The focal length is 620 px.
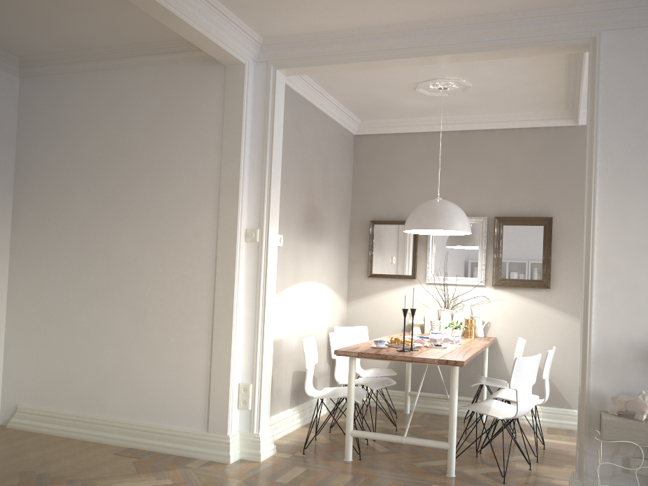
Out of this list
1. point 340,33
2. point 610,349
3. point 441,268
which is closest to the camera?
point 610,349

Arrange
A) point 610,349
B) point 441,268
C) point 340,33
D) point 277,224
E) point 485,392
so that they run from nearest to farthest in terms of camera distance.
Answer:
point 610,349
point 340,33
point 277,224
point 485,392
point 441,268

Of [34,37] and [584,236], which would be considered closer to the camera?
[584,236]

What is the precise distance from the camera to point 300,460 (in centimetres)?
409

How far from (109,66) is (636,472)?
427 centimetres

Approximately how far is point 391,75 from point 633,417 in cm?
292

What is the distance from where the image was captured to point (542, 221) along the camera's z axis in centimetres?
553

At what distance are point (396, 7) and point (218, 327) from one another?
2263 mm

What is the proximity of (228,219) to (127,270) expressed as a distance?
88cm

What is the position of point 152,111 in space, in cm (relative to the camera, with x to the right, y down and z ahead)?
(-120, -92, 440)

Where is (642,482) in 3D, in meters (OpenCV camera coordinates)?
(1.70, 1.28, 3.25)

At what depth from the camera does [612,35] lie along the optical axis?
11.4ft

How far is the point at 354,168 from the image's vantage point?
623 cm

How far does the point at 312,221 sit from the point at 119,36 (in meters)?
2.04

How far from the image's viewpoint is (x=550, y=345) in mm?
5450

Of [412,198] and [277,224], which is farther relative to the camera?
[412,198]

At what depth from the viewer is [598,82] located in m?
3.47

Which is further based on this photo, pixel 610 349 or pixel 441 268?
pixel 441 268

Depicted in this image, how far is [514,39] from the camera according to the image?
3650 mm

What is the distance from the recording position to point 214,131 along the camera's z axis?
13.8 feet

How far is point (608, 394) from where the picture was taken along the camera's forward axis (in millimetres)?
3342

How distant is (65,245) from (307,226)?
6.12 ft

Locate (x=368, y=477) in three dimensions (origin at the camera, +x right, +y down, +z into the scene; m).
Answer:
(0.28, 1.45, 3.79)
